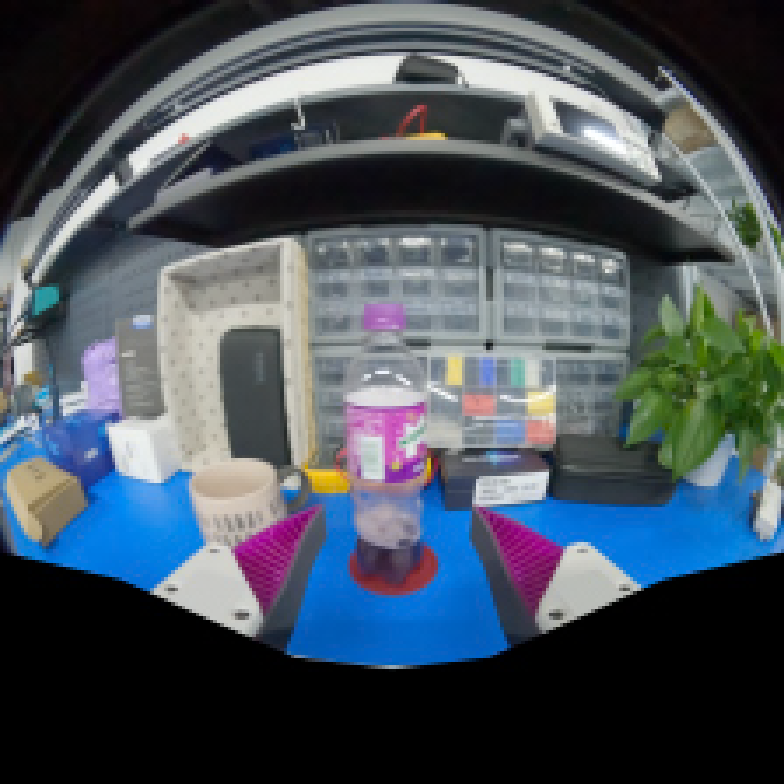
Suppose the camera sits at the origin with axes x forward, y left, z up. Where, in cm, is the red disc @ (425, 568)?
(25.8, -3.1, -17.1)
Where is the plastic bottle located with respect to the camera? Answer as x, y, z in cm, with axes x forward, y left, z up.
(19.5, 0.4, -0.4)
